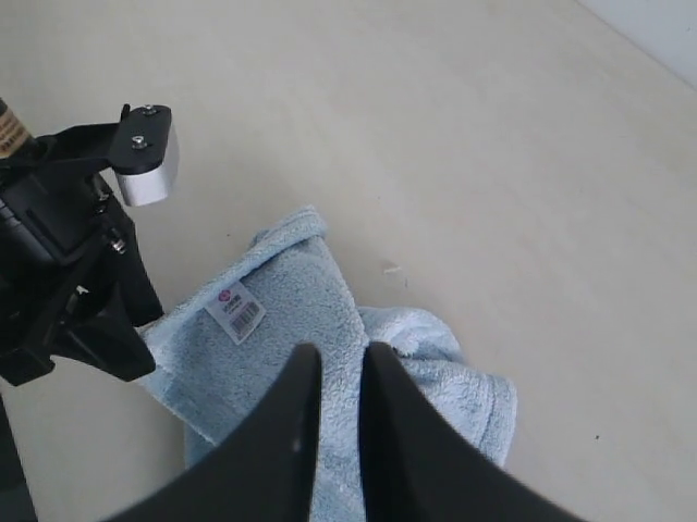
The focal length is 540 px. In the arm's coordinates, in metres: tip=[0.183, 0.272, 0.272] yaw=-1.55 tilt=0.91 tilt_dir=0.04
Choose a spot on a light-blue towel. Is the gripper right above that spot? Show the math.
Light-blue towel: pixel (294, 315)
Going straight down, the gripper lands at: (345, 494)
Offset right in the picture ≈ -0.034 m
Offset up in the picture ≈ 0.104 m
Picture right, in the arm's axes = (cos(yaw), sin(yaw)) = (cos(-1.55), sin(-1.55)) = (0.021, -1.000)
Picture up, in the arm's axes = (-sin(yaw), cos(yaw)) = (1.000, 0.021)
Move = offset right × picture right + offset up × picture up = -0.034 × (0.021, -1.000) + 0.104 × (1.000, 0.021) = (0.103, 0.036) m
Goal = tip + move = (0.183, 0.272) + (0.103, 0.036) = (0.286, 0.308) m
Length of the move = √(0.103² + 0.036²) = 0.109 m
Lined up (within 0.02 m)? 0.109 ≥ 0.02, so no
